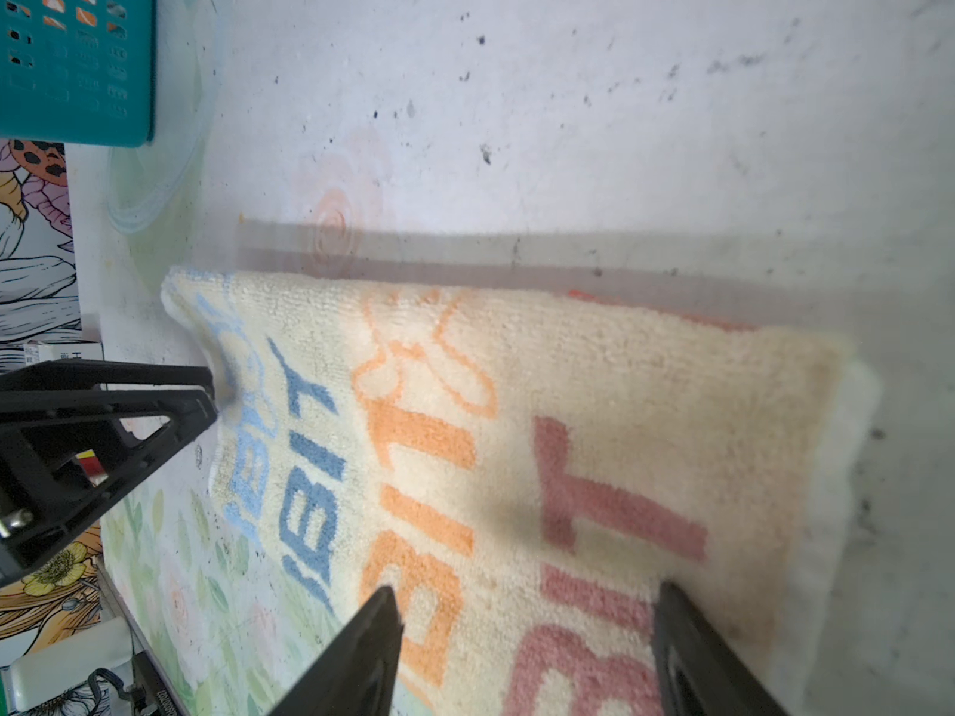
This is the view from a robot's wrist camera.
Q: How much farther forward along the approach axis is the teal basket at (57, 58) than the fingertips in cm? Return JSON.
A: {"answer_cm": 22.6}
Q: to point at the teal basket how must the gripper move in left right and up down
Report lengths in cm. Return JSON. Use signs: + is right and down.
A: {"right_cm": -26.5, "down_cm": -13.9}
